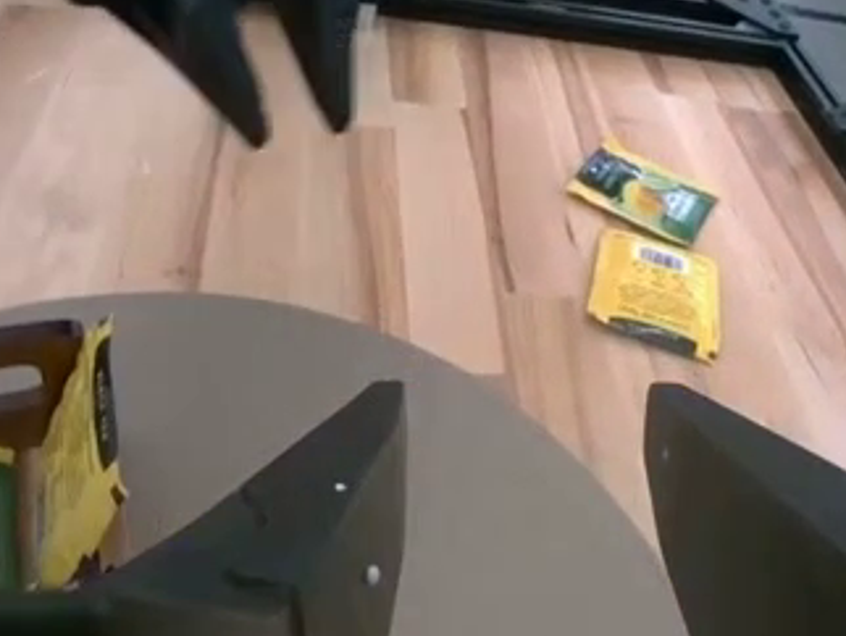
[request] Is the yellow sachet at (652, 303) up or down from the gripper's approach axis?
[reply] The gripper should go down.
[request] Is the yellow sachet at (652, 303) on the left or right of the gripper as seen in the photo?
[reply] I'm going with right.
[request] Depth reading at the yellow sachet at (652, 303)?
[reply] About 420 mm.
